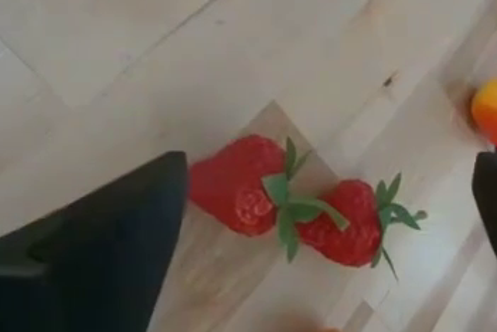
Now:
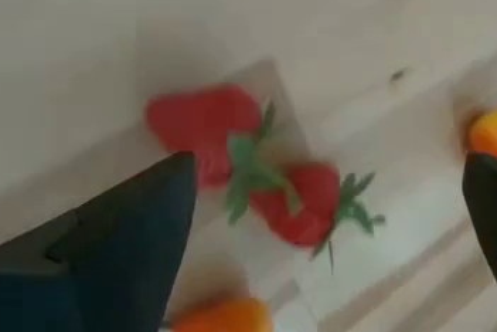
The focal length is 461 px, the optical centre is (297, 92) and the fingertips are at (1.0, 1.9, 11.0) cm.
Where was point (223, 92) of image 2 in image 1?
[243, 144]
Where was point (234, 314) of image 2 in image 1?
out of view
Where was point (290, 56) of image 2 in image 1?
[291, 92]
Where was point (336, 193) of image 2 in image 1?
[373, 203]
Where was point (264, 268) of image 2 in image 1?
[331, 299]
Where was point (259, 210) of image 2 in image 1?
[310, 241]
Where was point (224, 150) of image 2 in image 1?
[262, 193]
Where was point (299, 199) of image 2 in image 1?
[342, 218]
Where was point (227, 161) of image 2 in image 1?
[268, 202]
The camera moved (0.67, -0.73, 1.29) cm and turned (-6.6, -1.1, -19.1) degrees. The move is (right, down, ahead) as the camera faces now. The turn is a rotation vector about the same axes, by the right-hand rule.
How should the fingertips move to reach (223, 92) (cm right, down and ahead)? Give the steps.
Same point in image 1: (243, 144)
Lens distortion: small
Without the rotation = (243, 144) rotated by (6.6, 1.1, 19.1) degrees = (247, 73)
Shift in x = 247 - 223 = 24 px
Pixels from centre = 247 - 297 = -50 px
Depth = (focal length * move right - pixels from centre * move ahead) / shift = (461 * 0.67 - (-50) * 1.29) / 24 = (308.87 - (-64.5)) / 24 = 373.37 / 24 = 15.6 cm
Right of the camera = (x - centre x) * depth / focal length = (223 - 297) * 15.6 / 461 = -2.5 cm
Down from the camera = (y - centre y) * depth / focal length = (92 - 92) * 15.6 / 461 = 0.0 cm
Offset = (right, down, depth) - fingertips = (-2.5, 0.0, 15.6) - (1.0, 1.9, 11.0) = (-3.5, -1.9, 4.6) cm
Between the fingers? no
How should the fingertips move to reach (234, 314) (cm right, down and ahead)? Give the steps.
Same point in image 1: out of view, so can't triangulate
Estimated depth ~ 16.6 cm
Right of the camera = (x - centre x) * depth / focal length = (234 - 297) * 16.6 / 461 = -2.3 cm
Down from the camera = (y - centre y) * depth / focal length = (314 - 92) * 16.6 / 461 = 8.0 cm
Offset = (right, down, depth) - fingertips = (-2.3, 8.0, 16.6) - (1.0, 1.9, 11.0) = (-3.3, 6.1, 5.6) cm
Between the fingers? no
